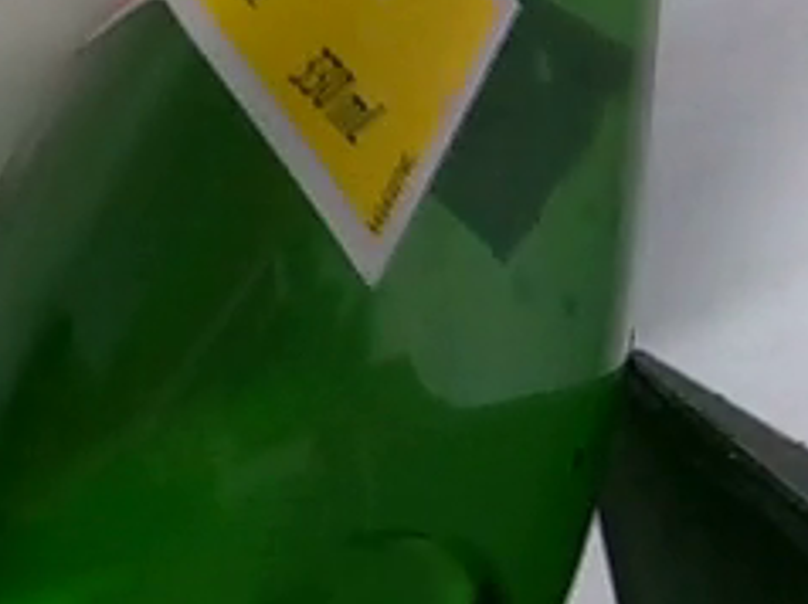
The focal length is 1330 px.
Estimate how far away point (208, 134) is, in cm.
10.8
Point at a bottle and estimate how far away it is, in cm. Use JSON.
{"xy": [276, 412], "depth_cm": 10.3}
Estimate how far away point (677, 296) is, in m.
0.185
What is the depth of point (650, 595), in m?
0.125
